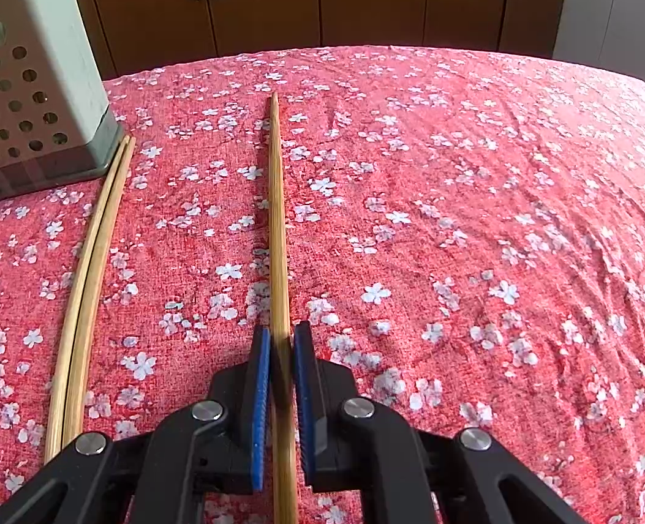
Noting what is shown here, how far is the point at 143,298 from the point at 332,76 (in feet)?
0.684

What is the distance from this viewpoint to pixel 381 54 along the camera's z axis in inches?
11.36

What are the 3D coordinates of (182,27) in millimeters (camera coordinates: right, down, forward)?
(-453, -786, 1030)

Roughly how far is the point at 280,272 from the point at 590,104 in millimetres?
331

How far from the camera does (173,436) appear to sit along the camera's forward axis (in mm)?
68

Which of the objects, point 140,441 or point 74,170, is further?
point 74,170

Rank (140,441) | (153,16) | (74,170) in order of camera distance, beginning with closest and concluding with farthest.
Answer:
(140,441) → (74,170) → (153,16)

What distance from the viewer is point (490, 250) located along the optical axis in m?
0.158

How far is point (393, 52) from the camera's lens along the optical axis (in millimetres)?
292

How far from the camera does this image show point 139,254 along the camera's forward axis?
0.155 meters

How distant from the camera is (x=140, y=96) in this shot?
24.5 centimetres

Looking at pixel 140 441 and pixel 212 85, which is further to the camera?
pixel 212 85

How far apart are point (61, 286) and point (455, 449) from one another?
0.545 feet

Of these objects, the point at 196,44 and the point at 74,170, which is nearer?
the point at 74,170

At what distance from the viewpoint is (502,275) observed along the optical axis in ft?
0.491

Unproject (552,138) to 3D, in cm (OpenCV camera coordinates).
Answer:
(16.4, -8.3, 22.1)

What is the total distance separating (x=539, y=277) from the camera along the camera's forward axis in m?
0.149

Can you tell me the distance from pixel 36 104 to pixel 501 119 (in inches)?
11.39

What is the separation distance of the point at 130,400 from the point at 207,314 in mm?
44

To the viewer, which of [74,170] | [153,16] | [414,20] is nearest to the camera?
[74,170]

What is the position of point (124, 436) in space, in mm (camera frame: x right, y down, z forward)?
(-66, 61, 107)

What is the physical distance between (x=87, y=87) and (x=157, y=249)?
0.108m

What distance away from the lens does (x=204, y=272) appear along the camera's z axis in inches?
5.89
